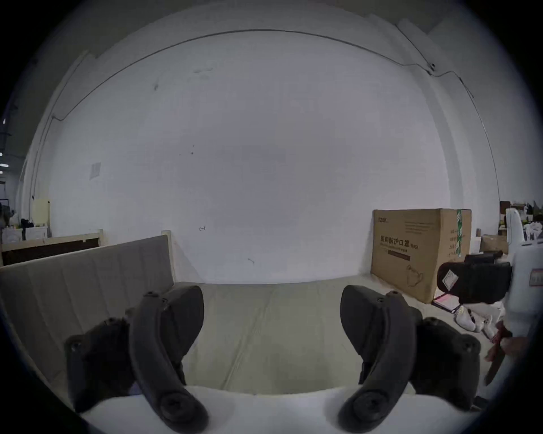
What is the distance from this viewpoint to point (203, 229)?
1021 mm

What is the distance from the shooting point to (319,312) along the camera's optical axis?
653mm

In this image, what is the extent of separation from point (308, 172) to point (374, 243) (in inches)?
29.14

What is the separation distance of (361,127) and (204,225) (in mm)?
1424

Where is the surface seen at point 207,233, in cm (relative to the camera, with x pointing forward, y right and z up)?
(102.3, -42.9, -10.7)

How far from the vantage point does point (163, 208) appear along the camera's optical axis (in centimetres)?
100.3

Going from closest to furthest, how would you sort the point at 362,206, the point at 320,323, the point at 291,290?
1. the point at 320,323
2. the point at 291,290
3. the point at 362,206

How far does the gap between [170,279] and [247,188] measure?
0.823m

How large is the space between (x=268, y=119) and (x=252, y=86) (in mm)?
383

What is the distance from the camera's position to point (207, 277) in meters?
1.027

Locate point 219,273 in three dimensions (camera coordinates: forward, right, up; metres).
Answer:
(1.030, -0.359, -0.383)

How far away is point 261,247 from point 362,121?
51.16 inches

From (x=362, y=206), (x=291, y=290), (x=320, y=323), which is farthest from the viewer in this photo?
(x=362, y=206)

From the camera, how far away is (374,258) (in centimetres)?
104.7

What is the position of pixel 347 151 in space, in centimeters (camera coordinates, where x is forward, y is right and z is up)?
(104.6, 55.9, 49.2)

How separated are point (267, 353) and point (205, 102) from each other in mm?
1581

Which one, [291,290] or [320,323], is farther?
[291,290]

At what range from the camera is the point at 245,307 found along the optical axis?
28.68 inches

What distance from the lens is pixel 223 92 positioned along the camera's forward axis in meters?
1.001

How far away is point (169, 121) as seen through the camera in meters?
0.988

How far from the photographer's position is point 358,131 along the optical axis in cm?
104.5

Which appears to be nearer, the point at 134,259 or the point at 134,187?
the point at 134,259

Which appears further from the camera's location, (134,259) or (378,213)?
(378,213)
